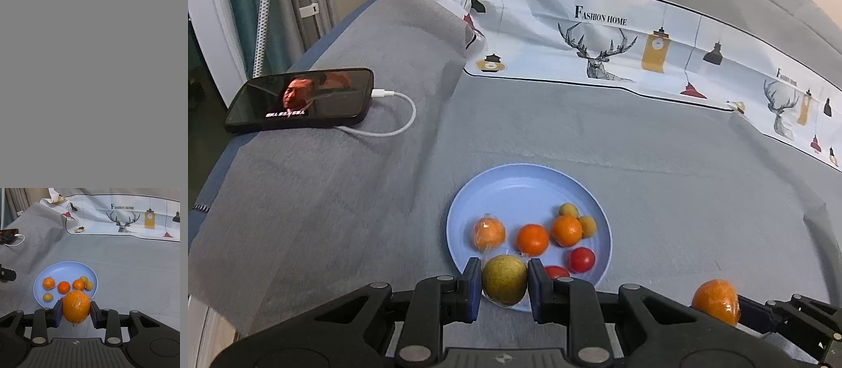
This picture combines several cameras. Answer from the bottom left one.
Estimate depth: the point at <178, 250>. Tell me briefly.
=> The z-distance from the camera to the point at <178, 250> is 47.9 centimetres.
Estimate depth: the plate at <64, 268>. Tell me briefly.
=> The z-distance from the camera to the plate at <64, 268> is 43.4 centimetres.
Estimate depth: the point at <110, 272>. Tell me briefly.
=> The z-distance from the camera to the point at <110, 272> is 43.2 centimetres.
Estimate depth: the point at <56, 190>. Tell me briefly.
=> The z-distance from the camera to the point at <56, 190> is 59.1 centimetres.
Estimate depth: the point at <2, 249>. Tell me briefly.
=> The z-distance from the camera to the point at <2, 249> is 31.4 centimetres.
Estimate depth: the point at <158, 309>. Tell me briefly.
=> The z-distance from the camera to the point at <158, 309> is 31.9 centimetres.
